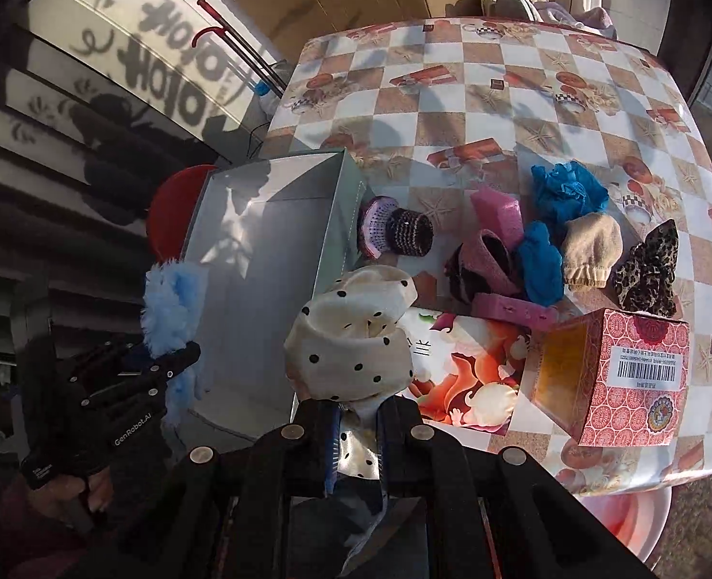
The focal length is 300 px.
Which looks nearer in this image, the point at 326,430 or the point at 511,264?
the point at 326,430

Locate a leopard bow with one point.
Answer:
(649, 269)

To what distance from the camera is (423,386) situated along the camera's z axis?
0.23 metres

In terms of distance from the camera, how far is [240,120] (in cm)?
98.9

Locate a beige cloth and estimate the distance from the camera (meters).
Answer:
(591,251), 0.210 meters

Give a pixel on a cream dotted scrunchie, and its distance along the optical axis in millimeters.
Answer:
[350,340], 98 millimeters

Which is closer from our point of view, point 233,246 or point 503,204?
point 503,204

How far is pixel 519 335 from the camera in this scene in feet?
0.69

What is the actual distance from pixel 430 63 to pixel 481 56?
0.287ft

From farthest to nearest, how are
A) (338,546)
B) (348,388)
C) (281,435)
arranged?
1. (338,546)
2. (348,388)
3. (281,435)

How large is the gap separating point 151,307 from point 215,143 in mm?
1266

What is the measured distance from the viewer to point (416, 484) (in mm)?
65

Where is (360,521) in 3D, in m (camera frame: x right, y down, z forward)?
(0.006, 0.345, 0.343)

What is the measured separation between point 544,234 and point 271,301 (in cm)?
32.4

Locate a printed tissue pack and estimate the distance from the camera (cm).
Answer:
(471, 368), 21.7 cm

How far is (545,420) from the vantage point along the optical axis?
23.2 centimetres

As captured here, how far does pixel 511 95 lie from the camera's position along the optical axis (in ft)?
1.02

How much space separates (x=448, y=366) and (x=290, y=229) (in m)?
0.27

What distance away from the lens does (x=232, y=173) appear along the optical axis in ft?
1.12

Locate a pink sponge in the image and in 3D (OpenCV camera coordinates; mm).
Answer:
(497, 212), at (120, -66, 226)

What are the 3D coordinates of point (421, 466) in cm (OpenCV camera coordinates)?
(1.8, 4.9, 7.0)

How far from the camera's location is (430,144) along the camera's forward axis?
0.34 meters

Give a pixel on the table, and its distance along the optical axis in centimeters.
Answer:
[523,113], 30.2 centimeters
